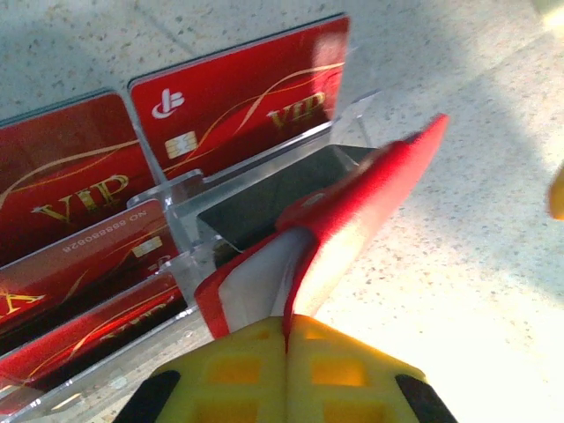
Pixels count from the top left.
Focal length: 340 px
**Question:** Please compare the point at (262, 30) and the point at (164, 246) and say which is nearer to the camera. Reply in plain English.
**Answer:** The point at (164, 246) is nearer the lens.

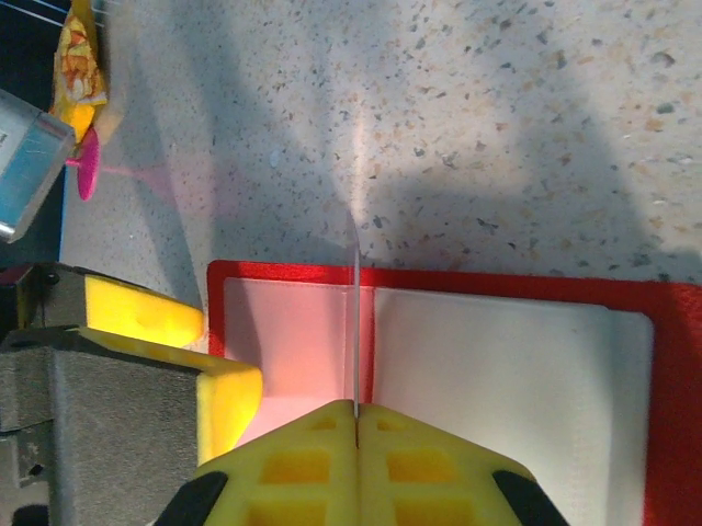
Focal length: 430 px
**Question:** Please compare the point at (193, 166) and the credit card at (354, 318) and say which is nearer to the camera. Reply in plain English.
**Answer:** The credit card at (354, 318) is nearer the lens.

